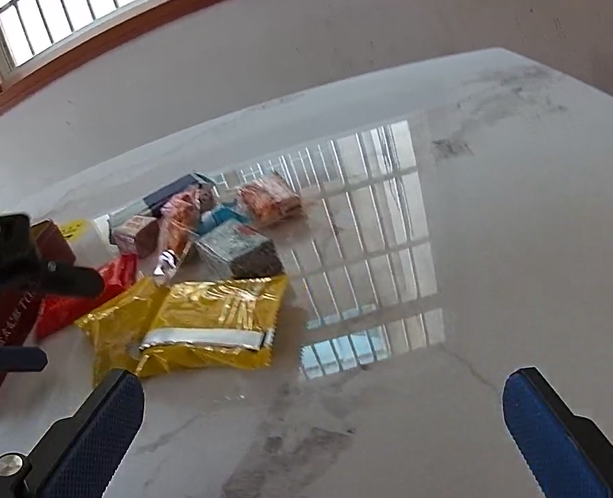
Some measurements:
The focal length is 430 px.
Q1. Distance of the point at <246, 154> from the lens?
A1. Looks like 0.511 metres.

Q2. what is distance of the point at <120, 232> to the camera
A2. I'd estimate 0.377 metres.

Q3. Any idea how far the point at <120, 232> is from the point at <497, 38>?
A3. About 1.294 metres apart.

